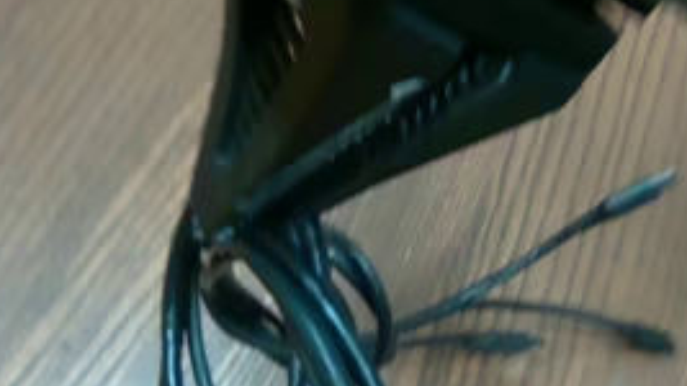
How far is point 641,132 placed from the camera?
453mm

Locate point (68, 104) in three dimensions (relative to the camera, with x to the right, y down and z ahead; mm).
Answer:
(-141, -44, 456)

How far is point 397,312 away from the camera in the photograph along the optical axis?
15.43 inches

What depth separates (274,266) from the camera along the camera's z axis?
17.1cm

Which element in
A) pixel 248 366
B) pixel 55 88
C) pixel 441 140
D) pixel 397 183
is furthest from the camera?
pixel 55 88

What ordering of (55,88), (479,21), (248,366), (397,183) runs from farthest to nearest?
(55,88)
(397,183)
(248,366)
(479,21)

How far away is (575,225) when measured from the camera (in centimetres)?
41.8

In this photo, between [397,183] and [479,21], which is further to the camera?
[397,183]

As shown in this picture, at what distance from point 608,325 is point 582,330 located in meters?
0.013

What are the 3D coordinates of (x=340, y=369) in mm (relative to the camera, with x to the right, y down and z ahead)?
(0, 34, 158)

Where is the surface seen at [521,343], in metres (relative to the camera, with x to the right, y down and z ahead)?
(0.084, 0.071, 0.383)

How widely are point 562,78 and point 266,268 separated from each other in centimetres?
6.9

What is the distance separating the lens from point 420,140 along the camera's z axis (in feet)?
0.508

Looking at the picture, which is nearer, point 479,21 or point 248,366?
point 479,21

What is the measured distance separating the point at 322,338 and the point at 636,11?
83mm

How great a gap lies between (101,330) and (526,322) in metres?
0.196

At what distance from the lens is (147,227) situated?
0.417 metres

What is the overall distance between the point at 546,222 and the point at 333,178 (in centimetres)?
27.6

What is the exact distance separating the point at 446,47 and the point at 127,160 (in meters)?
0.329

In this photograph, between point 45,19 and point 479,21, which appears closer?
point 479,21

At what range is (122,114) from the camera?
0.453 m

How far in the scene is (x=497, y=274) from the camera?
0.402m

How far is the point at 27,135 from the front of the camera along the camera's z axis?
445 millimetres
